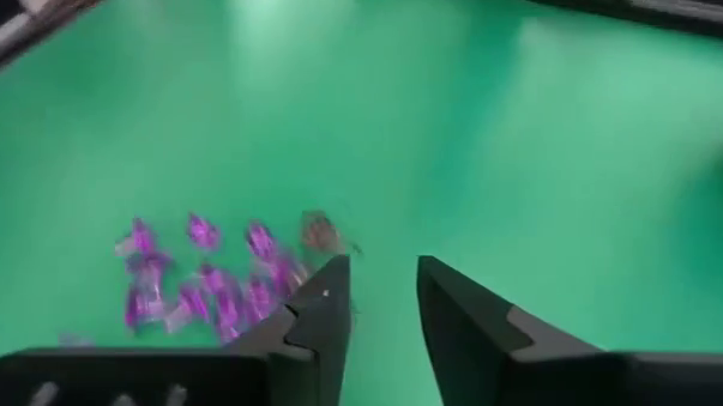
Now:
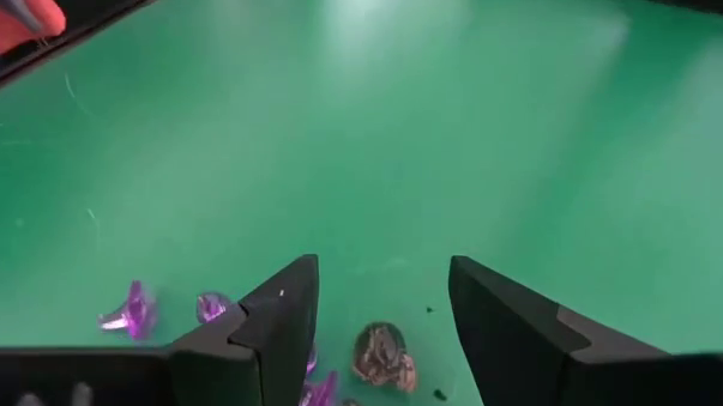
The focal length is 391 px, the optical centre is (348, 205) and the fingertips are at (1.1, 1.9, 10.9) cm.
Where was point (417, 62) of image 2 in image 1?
[319, 51]
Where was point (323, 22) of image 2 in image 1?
[234, 21]
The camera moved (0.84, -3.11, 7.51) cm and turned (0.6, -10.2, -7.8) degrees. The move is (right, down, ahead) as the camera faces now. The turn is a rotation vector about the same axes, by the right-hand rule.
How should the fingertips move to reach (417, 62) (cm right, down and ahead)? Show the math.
In image 1: (319, 51)
Lens distortion: small
Without the rotation = (319, 51) rotated by (-0.6, 10.2, 7.8) degrees = (410, 57)
Disparity in x = 410 − 417 = -7 px, too small to triangulate
Estimated depth ≈ 25.3 cm
Right of the camera = (x − centre x) × depth ÷ focal length = (417 − 348) × 25.3 ÷ 391 = 4.5 cm
Down from the camera = (y − centre y) × depth ÷ focal length = (62 − 205) × 25.3 ÷ 391 = -9.3 cm
From the fingertips = (right, down, depth) − fingertips = (4.5, -9.3, 25.3) − (1.1, 1.9, 10.9) = (3.4, -11.2, 14.4) cm
If I closed now, would that point be between the fingertips? no
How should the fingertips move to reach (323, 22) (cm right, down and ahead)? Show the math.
In image 1: (234, 21)
Lens distortion: small
Without the rotation = (234, 21) rotated by (-0.6, 10.2, 7.8) degrees = (331, 23)
Disparity in x = 331 − 323 = 8 px, too small to triangulate
Estimated depth ≈ 28.6 cm
Right of the camera = (x − centre x) × depth ÷ focal length = (323 − 348) × 28.6 ÷ 391 = -1.8 cm
Down from the camera = (y − centre y) × depth ÷ focal length = (22 − 205) × 28.6 ÷ 391 = -13.4 cm
From the fingertips = (right, down, depth) − fingertips = (-1.8, -13.4, 28.6) − (1.1, 1.9, 10.9) = (-2.9, -15.3, 17.7) cm
If I closed now, would that point be between the fingertips? no
